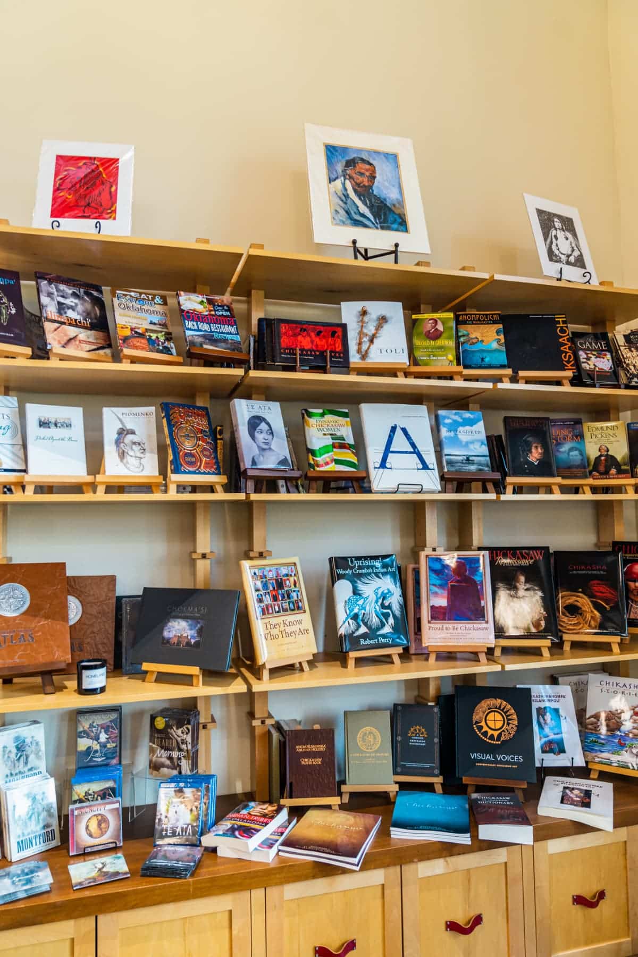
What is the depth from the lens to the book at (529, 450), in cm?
253.7
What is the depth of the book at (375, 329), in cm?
239.5
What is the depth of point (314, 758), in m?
2.119
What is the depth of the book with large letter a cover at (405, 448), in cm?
237.5
